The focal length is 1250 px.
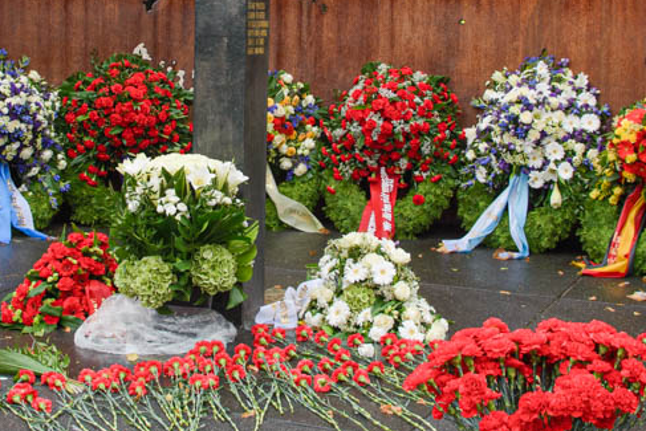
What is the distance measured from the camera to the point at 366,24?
892cm

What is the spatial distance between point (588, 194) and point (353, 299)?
2.51 meters

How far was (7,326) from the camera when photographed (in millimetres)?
5812

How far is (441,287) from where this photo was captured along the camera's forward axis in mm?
6925

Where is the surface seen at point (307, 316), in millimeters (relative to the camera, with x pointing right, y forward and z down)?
(-75, 5797, 459)

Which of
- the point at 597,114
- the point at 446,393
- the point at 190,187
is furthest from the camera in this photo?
the point at 597,114

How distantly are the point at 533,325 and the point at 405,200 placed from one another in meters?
2.45

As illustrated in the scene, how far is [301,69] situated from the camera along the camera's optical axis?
357 inches

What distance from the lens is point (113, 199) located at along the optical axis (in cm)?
821

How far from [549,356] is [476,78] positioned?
5.68 metres

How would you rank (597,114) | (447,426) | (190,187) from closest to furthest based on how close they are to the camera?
(447,426), (190,187), (597,114)

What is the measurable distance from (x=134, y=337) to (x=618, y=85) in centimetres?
419

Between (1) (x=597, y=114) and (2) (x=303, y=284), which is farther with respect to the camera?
(1) (x=597, y=114)

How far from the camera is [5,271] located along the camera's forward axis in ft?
23.4

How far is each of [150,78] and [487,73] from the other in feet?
7.61

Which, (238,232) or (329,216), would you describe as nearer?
(238,232)

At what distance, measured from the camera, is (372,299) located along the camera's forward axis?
18.9 ft

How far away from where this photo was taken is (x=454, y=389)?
308 cm

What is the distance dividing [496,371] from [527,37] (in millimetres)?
5651

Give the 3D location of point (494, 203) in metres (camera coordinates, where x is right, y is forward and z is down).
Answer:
(1.08, 7.99, -0.08)

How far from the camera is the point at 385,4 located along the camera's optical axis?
8.86 m

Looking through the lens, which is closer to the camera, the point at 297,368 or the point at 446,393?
the point at 446,393

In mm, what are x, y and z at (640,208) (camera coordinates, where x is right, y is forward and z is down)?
(1838, 7377, -45)
